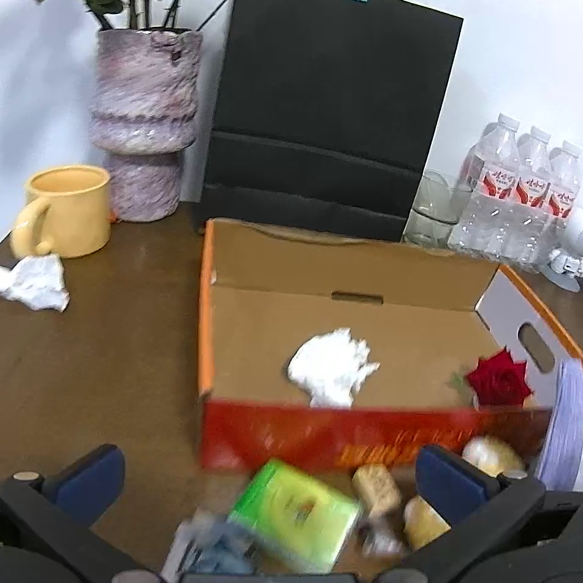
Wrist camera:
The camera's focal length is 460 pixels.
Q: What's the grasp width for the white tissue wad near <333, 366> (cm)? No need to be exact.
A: around 6 cm
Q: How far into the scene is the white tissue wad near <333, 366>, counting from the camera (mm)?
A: around 347 mm
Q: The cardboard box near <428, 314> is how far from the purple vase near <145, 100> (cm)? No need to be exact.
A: around 39 cm
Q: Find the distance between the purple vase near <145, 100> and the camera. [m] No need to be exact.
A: around 0.44 m
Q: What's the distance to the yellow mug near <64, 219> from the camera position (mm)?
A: around 431 mm
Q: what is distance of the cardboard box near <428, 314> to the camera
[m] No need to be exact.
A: around 0.49 m
